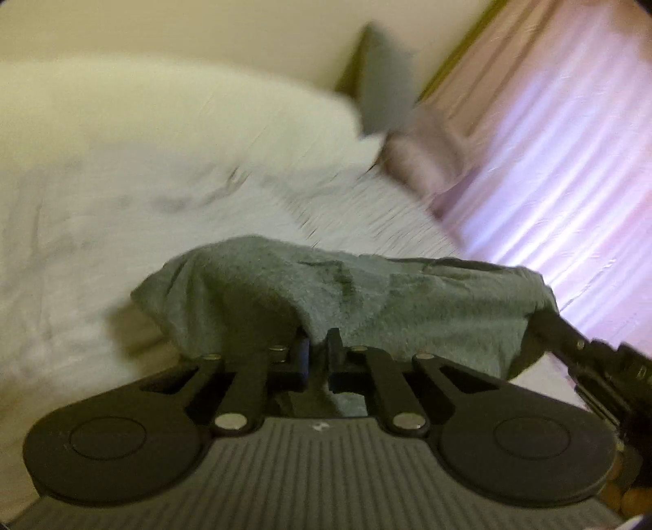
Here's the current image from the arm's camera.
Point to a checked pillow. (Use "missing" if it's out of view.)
missing

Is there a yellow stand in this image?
no

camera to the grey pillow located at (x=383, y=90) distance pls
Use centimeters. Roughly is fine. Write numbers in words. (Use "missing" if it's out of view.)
ninety centimetres

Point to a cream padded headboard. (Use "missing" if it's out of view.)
(x=163, y=114)

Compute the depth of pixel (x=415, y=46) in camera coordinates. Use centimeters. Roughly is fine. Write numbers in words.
one hundred centimetres

